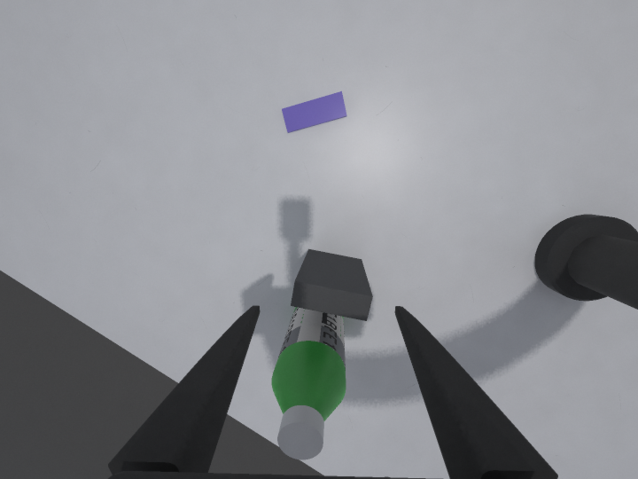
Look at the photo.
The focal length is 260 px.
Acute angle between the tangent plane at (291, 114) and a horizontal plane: 0 degrees
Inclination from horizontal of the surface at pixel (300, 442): 0 degrees
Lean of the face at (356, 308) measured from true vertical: 90 degrees
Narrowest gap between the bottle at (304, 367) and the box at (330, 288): 3cm
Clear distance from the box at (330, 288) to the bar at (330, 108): 13cm
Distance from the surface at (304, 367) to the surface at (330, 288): 6cm
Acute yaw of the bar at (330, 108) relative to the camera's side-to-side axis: 14 degrees
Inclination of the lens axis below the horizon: 77 degrees
